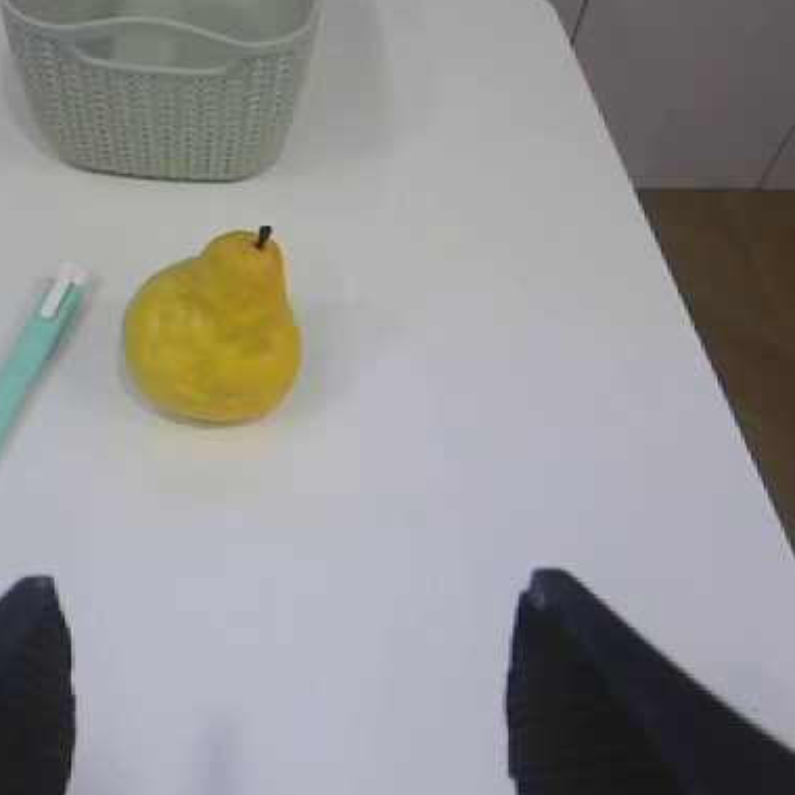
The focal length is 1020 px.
The gap from the gripper tips to the pear is around 28 cm.
